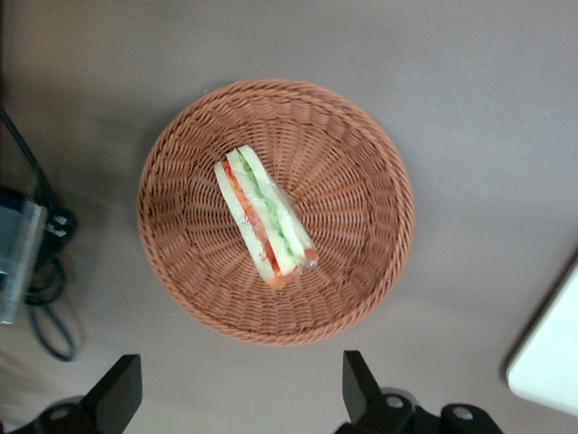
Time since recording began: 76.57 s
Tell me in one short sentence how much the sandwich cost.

I can't tell the sandwich's price from the photo.

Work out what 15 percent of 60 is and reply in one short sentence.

15 percent of 60 is 9.

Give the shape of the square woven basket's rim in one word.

Round

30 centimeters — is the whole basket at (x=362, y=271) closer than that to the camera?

No.

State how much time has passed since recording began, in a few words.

76.57 seconds

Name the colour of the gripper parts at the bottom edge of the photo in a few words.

Black

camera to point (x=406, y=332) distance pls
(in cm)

I'd estimate 46.4 centimeters.

